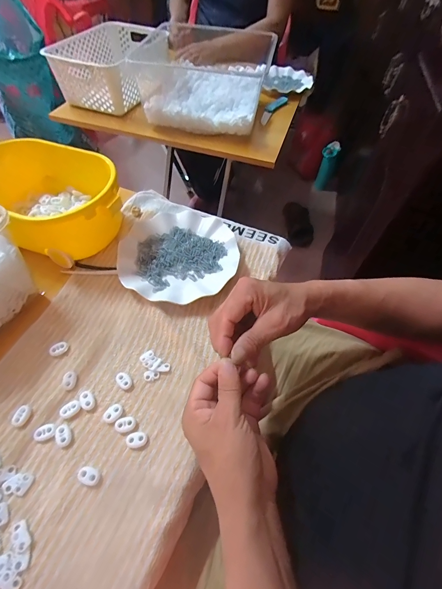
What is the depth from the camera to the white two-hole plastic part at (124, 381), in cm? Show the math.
Edges: (125, 372), (125, 391)
Actual size parallel to the image plane ≈ 2.3 cm
Size in the image = 391 - 372 = 19 px
Focal length ≈ 290 px
Depth = focal length · actual size / size in the image = 290 · 2.3 / 19 = 35.1 cm
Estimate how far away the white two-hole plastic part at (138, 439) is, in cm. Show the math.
Edges: (125, 440), (148, 440)
Actual size parallel to the image plane ≈ 2.5 cm
Size in the image = 148 - 125 = 23 px
Depth = focal length · actual size / size in the image = 290 · 2.5 / 23 = 31.5 cm
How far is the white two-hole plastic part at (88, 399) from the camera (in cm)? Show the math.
Edges: (87, 390), (87, 411)
Actual size parallel to the image plane ≈ 2.5 cm
Size in the image = 411 - 390 = 21 px
Depth = focal length · actual size / size in the image = 290 · 2.5 / 21 = 34.5 cm
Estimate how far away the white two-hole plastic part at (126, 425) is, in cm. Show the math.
Edges: (114, 425), (136, 425)
Actual size parallel to the image plane ≈ 2.5 cm
Size in the image = 136 - 114 = 22 px
Depth = focal length · actual size / size in the image = 290 · 2.5 / 22 = 33.0 cm
